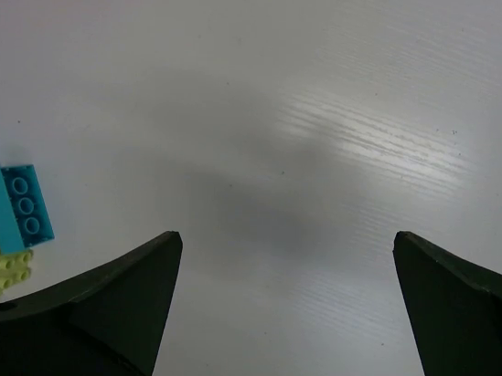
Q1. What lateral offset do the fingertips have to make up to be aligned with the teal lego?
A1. Left: 7.9 inches.

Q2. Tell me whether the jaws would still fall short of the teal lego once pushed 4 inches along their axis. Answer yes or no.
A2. No.

